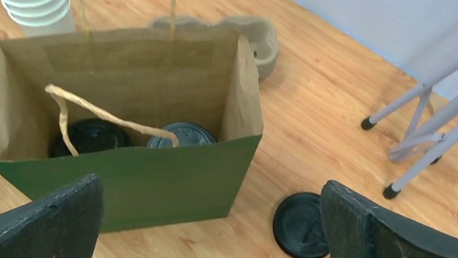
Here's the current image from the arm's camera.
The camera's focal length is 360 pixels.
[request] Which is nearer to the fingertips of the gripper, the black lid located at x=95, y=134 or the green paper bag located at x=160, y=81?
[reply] The green paper bag sits closer.
